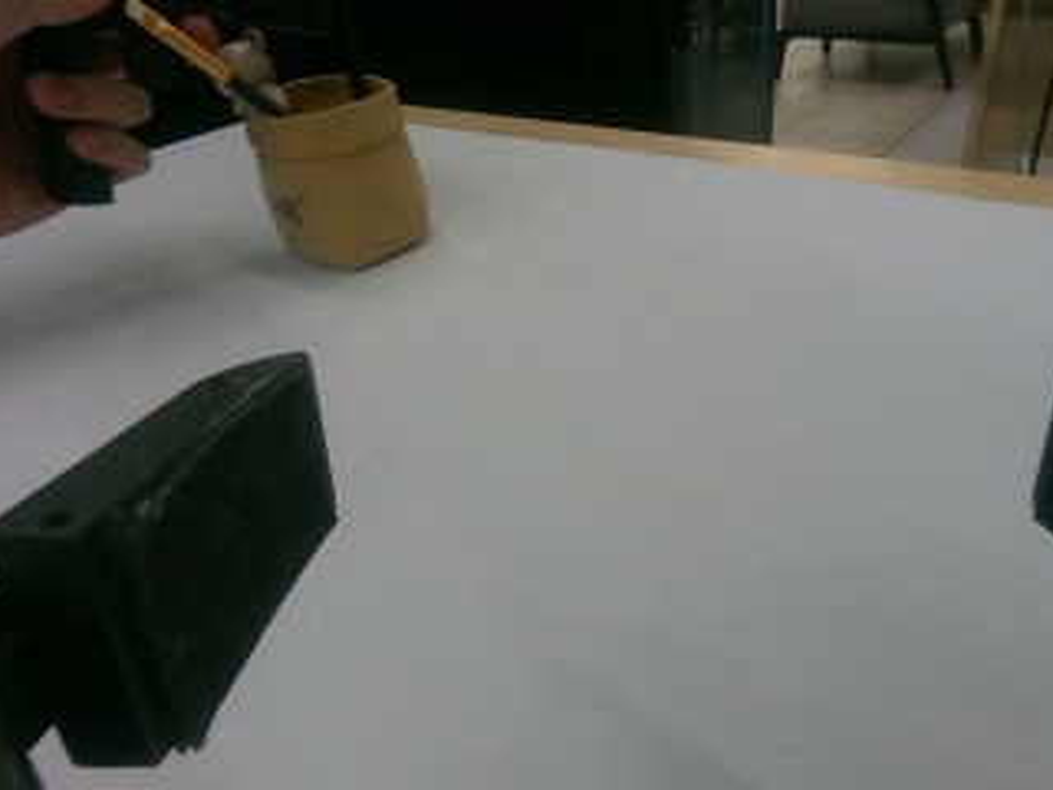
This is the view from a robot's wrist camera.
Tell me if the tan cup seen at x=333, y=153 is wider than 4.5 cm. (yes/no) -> yes
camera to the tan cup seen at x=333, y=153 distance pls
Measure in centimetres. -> 32.5
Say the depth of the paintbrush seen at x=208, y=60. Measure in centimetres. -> 29.9
